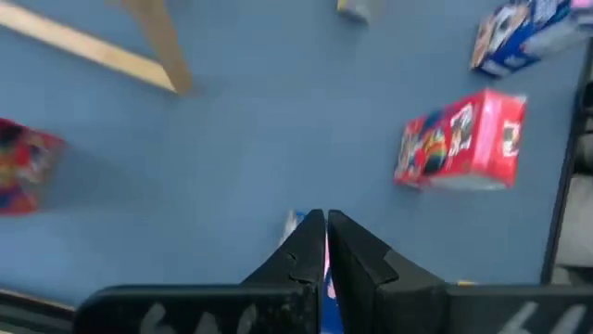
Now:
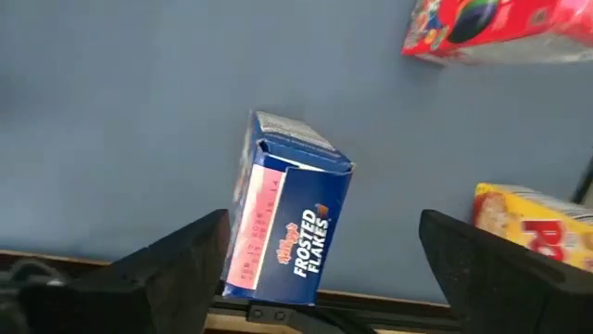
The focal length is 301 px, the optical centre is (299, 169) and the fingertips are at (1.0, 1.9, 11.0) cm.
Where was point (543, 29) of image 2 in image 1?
[469, 172]
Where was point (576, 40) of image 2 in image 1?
[490, 178]
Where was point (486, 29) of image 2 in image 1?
[442, 169]
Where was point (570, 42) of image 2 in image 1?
[487, 179]
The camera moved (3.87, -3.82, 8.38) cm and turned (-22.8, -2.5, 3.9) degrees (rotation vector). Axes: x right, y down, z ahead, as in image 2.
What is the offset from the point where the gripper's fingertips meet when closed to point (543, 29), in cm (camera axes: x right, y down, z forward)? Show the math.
In image 1: (469, 172)
Lens distortion: small
Without the rotation = (469, 172) rotated by (22.8, 2.5, -3.9) degrees = (499, 30)
Shift in x = 499 − 543 = -44 px
Pixels from centre = 499 − 299 = 200 px
Depth = (focal length × move right − pixels from centre × move ahead) ÷ shift = (301 × 3.87 − 200 × 8.38) ÷ (-44) = (1164.87 − 1676) ÷ (-44) = -511.13 ÷ (-44) = 11.6 cm
Right of the camera ≈ 9.5 cm
Down from the camera ≈ -5.5 cm
From the fingertips = (right, down, depth) − fingertips = (9.5, -5.5, 11.6) − (1.0, 1.9, 11.0) = (8.5, -7.4, 0.6) cm
Between the fingers? no
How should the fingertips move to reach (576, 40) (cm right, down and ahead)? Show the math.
In image 1: (490, 178)
Lens distortion: small
Without the rotation = (490, 178) rotated by (22.8, 2.5, -3.9) degrees = (522, 36)
Shift in x = 522 − 576 = -54 px
Pixels from centre = 522 − 299 = 223 px
Depth = (focal length × move right − pixels from centre × move ahead) ÷ shift = (301 × 3.87 − 223 × 8.38) ÷ (-54) = (1164.87 − 1868.74) ÷ (-54) = -703.87 ÷ (-54) = 13.0 cm
Right of the camera ≈ 12.1 cm
Down from the camera ≈ -5.7 cm
From the fingertips = (right, down, depth) − fingertips = (12.1, -5.7, 13.0) − (1.0, 1.9, 11.0) = (11.1, -7.6, 2.0) cm
Between the fingers? no
